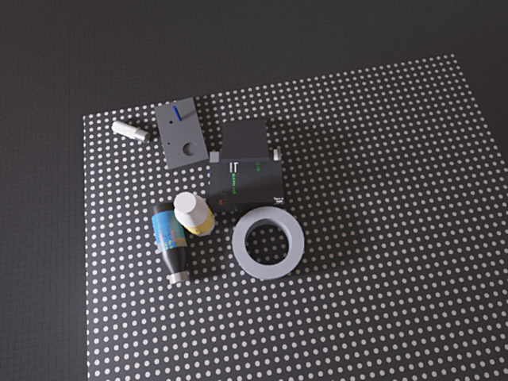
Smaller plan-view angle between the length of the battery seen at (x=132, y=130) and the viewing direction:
64 degrees
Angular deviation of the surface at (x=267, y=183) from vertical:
90 degrees
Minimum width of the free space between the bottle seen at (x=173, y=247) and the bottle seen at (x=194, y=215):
0.7 cm
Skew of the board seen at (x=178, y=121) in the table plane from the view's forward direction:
13 degrees
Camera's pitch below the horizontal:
72 degrees
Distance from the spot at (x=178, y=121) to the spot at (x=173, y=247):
24.8 cm
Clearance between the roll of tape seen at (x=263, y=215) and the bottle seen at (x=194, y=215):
4.3 cm
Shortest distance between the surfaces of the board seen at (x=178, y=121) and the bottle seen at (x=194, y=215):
8.5 cm
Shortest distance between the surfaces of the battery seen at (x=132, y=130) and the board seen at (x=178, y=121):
2.1 cm
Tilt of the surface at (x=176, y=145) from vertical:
90 degrees
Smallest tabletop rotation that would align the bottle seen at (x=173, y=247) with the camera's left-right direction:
73 degrees
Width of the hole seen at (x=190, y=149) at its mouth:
2.8 cm
